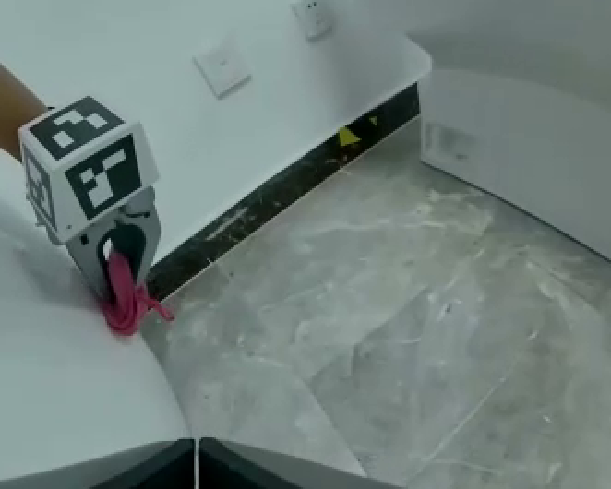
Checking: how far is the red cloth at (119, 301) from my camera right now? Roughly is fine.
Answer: 23 centimeters
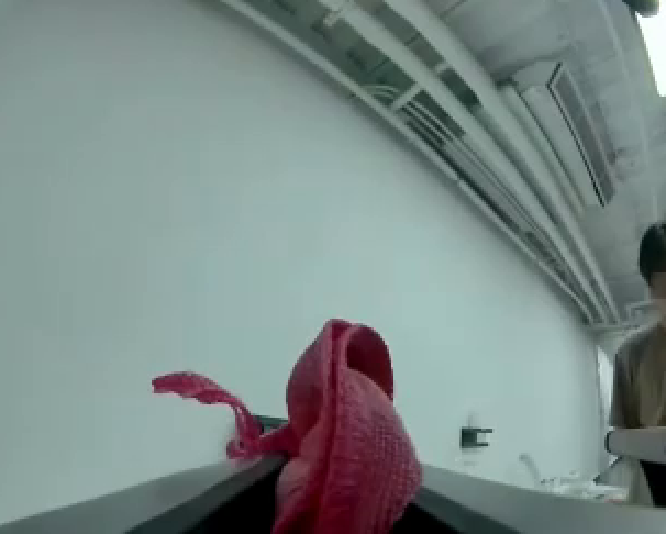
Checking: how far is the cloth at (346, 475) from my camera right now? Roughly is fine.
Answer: 7 centimeters
